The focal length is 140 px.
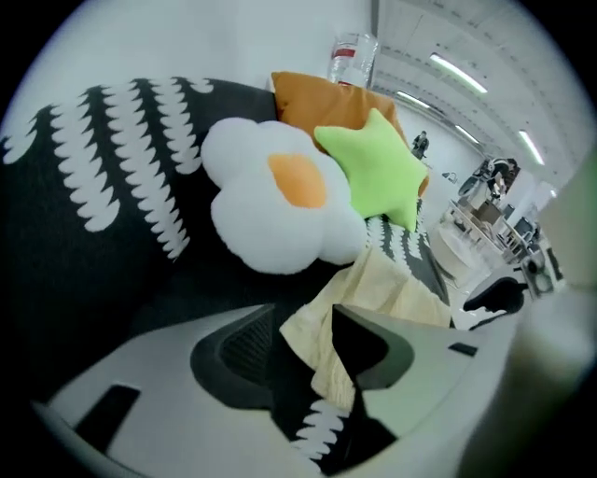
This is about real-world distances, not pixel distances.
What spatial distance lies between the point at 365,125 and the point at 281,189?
1.025ft

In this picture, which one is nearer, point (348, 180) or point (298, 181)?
point (298, 181)

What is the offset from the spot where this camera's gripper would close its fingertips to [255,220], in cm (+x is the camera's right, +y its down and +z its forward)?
(-6.1, -7.3, 4.5)

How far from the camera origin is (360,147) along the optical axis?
274 millimetres

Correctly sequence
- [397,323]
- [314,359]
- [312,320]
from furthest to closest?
[312,320], [314,359], [397,323]

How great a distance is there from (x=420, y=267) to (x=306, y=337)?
0.299 metres

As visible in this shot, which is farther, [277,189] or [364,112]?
[364,112]

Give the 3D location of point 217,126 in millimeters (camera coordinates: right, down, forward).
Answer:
(-126, -168, 161)

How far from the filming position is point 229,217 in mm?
147

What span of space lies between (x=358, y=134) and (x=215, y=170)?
0.307 meters

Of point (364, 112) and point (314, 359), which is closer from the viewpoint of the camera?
point (314, 359)

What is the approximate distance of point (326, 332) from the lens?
0.147 metres

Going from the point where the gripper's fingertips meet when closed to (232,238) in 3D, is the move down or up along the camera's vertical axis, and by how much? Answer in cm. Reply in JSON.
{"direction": "up", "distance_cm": 5.3}

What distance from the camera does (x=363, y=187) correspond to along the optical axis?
0.993 ft

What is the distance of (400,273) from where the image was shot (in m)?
0.173

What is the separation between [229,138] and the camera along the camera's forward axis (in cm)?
16.5

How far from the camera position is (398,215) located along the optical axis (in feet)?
1.120

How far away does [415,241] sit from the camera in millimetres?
337

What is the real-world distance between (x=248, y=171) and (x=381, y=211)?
0.324 metres

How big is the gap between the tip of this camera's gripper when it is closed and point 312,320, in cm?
6.9

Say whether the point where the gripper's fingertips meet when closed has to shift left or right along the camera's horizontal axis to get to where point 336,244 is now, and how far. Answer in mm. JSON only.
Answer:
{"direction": "right", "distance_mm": 44}

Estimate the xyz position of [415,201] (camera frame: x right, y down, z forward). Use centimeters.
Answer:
(32.6, -10.5, 33.2)

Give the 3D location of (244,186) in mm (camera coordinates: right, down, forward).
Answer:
(-71, -65, 163)

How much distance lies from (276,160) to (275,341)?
0.267 metres

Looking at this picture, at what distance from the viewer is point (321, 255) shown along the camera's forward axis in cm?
19.9

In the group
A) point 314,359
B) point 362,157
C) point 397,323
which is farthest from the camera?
point 362,157

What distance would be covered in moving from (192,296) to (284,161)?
25.6 centimetres
